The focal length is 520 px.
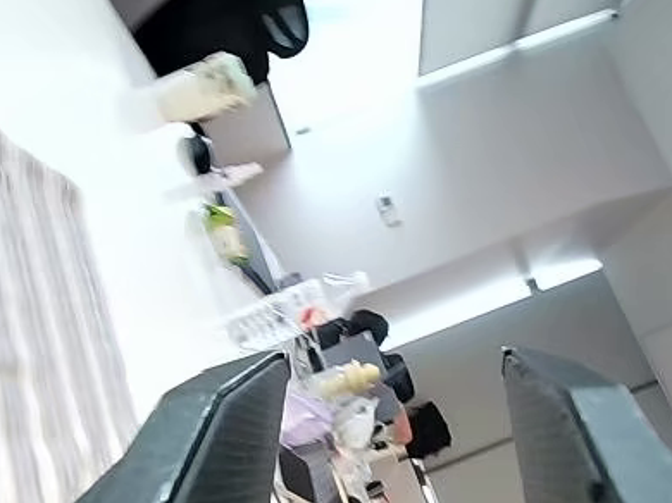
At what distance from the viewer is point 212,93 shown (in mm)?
851

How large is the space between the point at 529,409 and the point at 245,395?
0.044 metres

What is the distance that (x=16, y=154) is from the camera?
37.5 centimetres

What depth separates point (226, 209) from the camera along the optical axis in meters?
0.869

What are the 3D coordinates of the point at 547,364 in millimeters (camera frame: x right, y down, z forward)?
(34, 18, 80)

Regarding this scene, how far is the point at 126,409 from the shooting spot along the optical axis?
1.171 feet

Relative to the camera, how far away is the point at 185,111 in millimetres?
850

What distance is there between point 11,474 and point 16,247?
0.139 metres

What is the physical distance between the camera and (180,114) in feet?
2.789

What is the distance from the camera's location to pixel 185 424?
69mm

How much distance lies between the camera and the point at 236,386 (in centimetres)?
7.9

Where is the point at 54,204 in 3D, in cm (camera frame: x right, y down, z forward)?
(-18.8, -2.9, 39.1)

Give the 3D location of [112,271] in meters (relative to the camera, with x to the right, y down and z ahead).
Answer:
(-0.168, 0.017, 0.428)

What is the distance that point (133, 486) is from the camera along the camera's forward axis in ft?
0.199
